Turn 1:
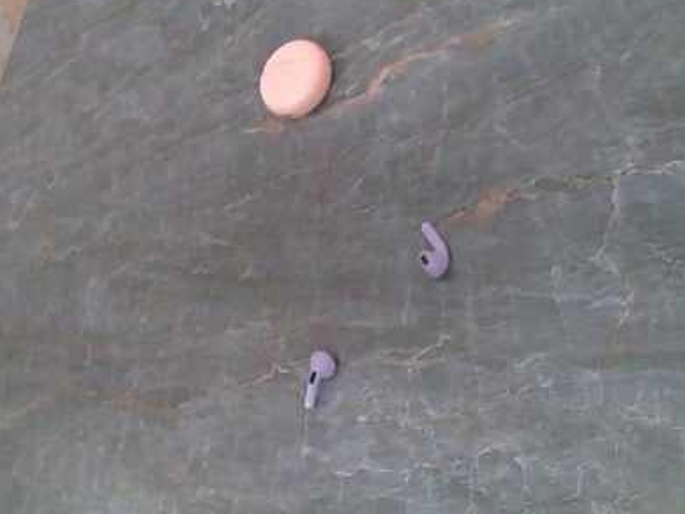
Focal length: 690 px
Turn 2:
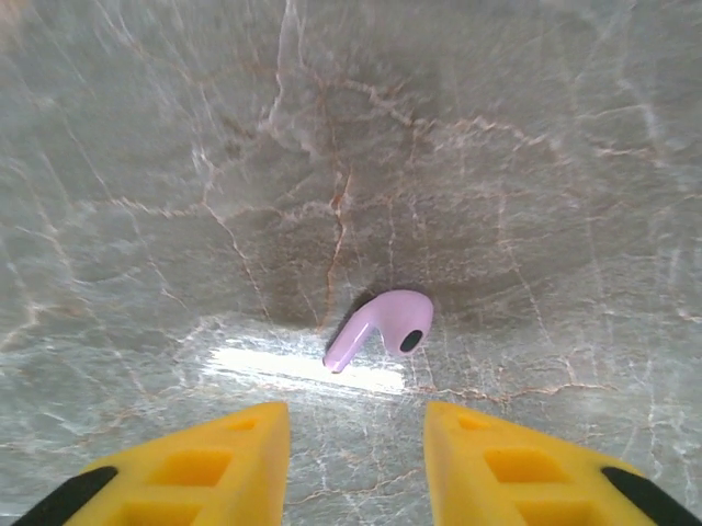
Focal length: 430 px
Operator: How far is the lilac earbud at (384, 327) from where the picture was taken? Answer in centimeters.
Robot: 11 cm
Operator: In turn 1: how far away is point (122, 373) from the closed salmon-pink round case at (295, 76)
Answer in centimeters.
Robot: 23 cm
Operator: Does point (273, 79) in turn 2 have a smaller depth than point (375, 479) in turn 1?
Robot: yes
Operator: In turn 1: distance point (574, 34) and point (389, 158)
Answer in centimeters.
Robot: 11 cm
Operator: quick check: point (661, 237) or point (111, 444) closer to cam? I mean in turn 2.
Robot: point (661, 237)
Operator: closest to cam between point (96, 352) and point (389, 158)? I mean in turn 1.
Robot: point (389, 158)
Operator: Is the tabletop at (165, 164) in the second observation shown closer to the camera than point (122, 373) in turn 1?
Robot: yes
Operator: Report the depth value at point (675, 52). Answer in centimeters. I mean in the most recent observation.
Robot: 9 cm
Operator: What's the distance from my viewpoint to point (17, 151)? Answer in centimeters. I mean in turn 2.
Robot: 10 cm
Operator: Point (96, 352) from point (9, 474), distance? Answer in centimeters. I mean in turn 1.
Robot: 13 cm
